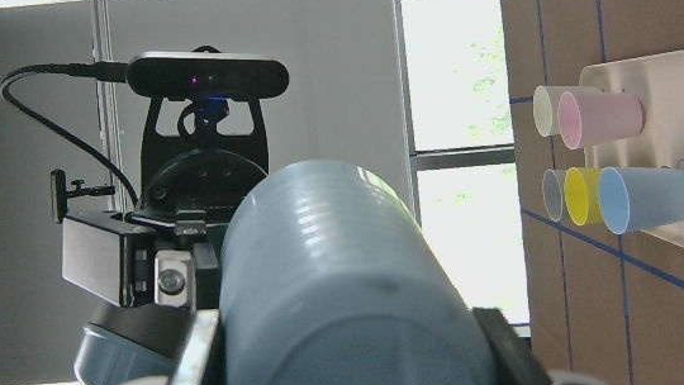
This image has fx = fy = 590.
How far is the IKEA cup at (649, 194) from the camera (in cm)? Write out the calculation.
True span: about 6.5 cm
Endpoints: (649, 167), (649, 227)
Span in the image = 227 - 167 = 60 px
Depth = focal length * true span / span in the image = 590 * 6.5 / 60 = 63.9 cm
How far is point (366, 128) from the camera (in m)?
2.318
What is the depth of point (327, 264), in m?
0.121
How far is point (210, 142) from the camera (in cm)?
32.7
